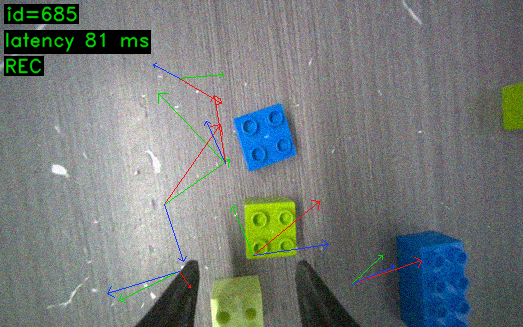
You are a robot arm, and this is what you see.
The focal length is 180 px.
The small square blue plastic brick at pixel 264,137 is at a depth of 11.1 cm.
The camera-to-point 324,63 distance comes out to 13.2 cm.
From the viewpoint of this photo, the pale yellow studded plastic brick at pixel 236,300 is 11.1 cm away.
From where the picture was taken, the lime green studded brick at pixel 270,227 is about 11.2 cm away.
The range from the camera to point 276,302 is 13.4 cm.
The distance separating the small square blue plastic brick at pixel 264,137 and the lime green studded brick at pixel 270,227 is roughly 5.1 cm.
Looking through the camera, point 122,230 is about 12.5 cm away.
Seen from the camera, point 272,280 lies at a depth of 13.3 cm.
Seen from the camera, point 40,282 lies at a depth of 12.2 cm.
